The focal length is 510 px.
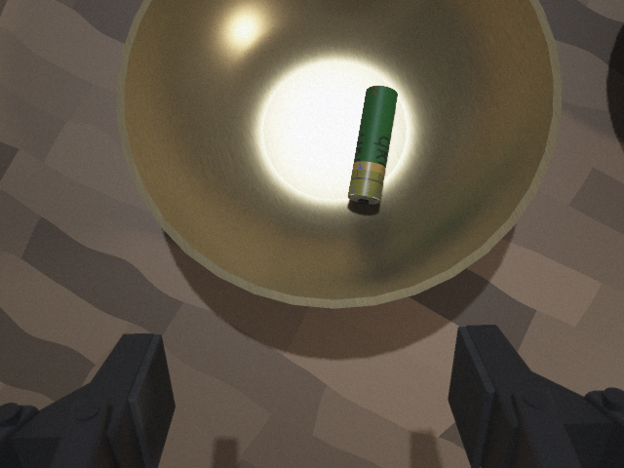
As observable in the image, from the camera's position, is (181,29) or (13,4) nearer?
(181,29)

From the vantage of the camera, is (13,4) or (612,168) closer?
(612,168)

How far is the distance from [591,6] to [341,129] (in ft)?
0.44

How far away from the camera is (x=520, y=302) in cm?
22.2

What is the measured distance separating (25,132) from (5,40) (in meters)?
0.05

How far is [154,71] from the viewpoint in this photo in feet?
0.67

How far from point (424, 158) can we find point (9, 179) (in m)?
0.20

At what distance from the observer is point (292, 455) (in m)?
0.22

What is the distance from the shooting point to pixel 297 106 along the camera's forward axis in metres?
0.24

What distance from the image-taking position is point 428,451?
0.21 m

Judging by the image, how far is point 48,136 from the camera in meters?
0.24

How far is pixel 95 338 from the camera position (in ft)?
0.75

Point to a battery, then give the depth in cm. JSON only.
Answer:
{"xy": [372, 145], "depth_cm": 21.5}

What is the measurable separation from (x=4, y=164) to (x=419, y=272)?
0.20 m

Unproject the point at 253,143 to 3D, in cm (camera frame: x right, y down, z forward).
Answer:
(-2.7, -4.2, 23.3)

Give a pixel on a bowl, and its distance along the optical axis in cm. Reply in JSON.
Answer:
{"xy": [286, 131], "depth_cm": 23.4}

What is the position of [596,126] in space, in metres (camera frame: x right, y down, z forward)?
(0.130, -0.049, 0.232)

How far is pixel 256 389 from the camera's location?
8.72 inches
